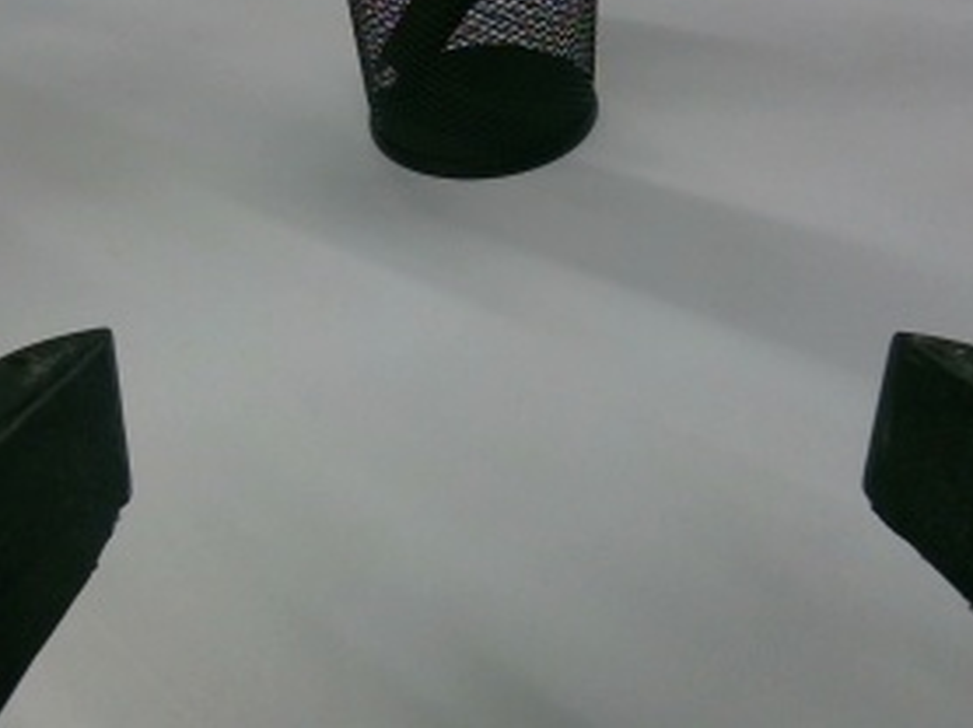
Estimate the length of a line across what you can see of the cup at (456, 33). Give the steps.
True size: about 7.4 cm
Edges: (355, 33), (593, 33)
Apparent size = 593 - 355 = 238 px
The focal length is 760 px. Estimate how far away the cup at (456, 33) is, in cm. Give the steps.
Distance from the camera = focal length * true size / apparent size = 760 * 7.4 / 238 = 23.6 cm
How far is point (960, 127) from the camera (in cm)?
24.2
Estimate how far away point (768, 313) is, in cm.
19.9
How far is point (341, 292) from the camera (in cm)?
22.5
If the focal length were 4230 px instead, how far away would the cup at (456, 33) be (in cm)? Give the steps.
Distance from the camera = focal length * true size / apparent size = 4230 * 7.4 / 238 = 131.5 cm
